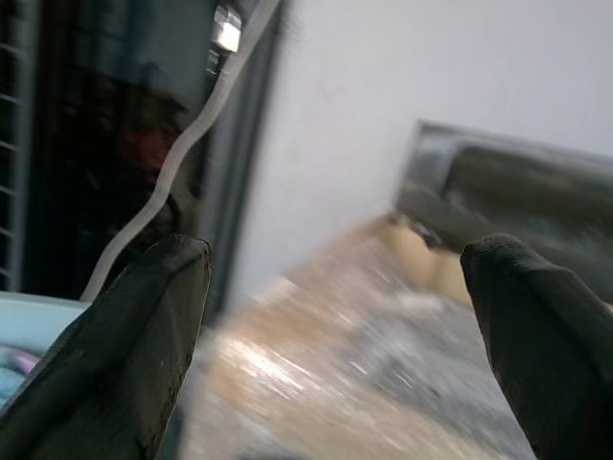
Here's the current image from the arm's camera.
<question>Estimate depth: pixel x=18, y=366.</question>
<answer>48 centimetres</answer>
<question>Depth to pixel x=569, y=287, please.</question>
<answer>7 centimetres</answer>
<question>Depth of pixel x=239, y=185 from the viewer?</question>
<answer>81 centimetres</answer>
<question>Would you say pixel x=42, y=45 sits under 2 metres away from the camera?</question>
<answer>yes</answer>
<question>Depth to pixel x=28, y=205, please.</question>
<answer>107 centimetres</answer>
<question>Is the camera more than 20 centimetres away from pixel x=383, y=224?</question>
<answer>yes</answer>
